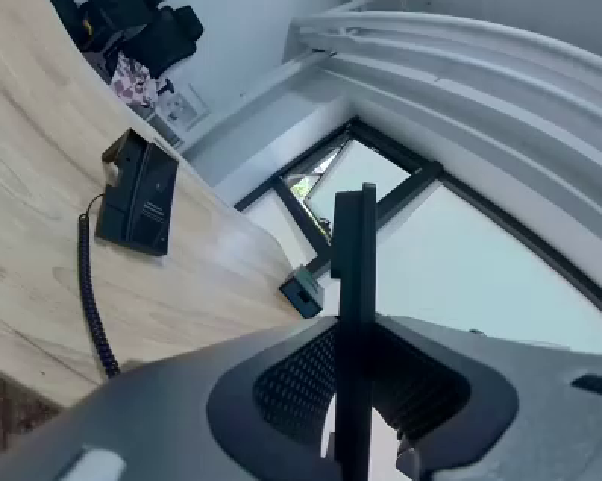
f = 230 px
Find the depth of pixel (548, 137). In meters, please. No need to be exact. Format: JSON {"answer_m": 0.62}
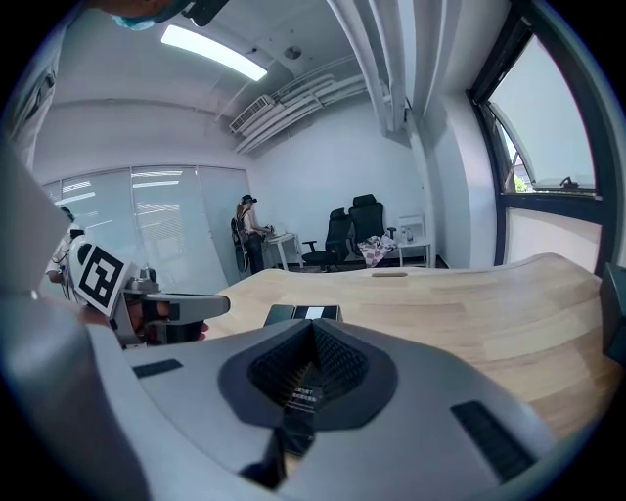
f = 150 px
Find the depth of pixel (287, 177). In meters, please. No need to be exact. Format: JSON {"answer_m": 2.68}
